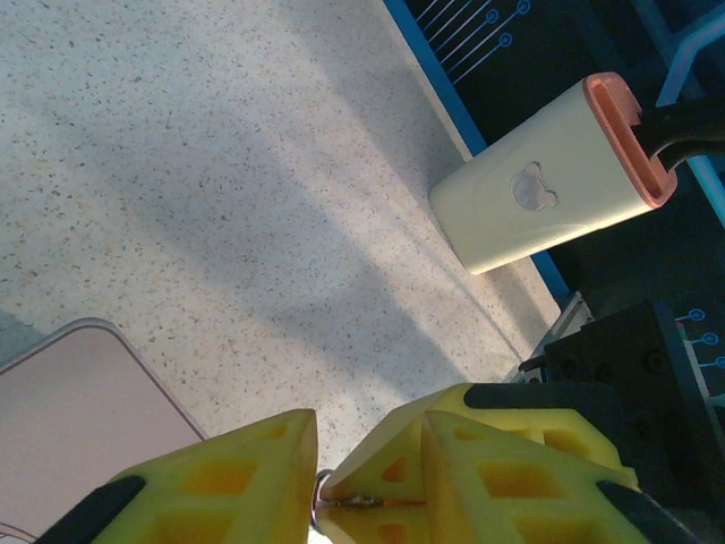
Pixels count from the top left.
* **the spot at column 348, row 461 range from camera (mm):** 100
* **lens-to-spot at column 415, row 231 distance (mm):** 488
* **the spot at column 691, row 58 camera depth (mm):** 485
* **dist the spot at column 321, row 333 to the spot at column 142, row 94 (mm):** 238
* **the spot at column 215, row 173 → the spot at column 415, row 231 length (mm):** 222
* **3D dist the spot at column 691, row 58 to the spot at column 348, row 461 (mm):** 602
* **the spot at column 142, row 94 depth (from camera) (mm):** 344
